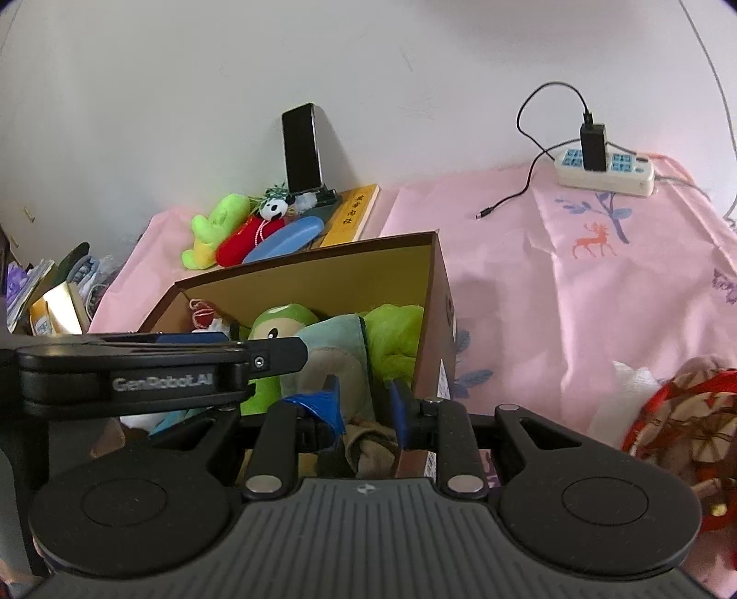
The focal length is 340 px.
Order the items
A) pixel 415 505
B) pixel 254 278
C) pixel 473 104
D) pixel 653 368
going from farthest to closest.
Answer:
1. pixel 473 104
2. pixel 254 278
3. pixel 653 368
4. pixel 415 505

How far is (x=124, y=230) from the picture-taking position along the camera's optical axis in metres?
0.92

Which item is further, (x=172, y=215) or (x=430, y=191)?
(x=172, y=215)

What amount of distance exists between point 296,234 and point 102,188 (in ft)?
2.66

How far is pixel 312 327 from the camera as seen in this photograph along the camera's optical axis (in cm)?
28.3

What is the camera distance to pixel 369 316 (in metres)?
0.30

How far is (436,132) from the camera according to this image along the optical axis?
551mm

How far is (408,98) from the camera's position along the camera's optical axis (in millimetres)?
519

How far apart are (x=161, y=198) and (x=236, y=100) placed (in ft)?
1.28

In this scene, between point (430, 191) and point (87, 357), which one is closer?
point (87, 357)

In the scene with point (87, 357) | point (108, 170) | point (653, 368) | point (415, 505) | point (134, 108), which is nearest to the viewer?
point (415, 505)

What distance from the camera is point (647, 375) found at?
161mm

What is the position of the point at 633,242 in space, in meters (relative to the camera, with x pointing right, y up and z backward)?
(0.327, 0.071, -0.324)

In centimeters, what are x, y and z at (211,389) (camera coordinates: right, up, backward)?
(-5.1, -2.9, -10.1)

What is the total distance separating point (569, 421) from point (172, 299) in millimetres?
438

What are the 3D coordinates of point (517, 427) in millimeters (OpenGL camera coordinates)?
(38, -32, -77)

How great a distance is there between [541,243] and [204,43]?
70.8 centimetres

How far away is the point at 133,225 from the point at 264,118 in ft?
2.04

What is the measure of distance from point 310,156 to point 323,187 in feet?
0.26

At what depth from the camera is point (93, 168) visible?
0.76 meters

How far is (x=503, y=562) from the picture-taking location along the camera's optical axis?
37 millimetres

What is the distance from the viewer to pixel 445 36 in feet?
1.39
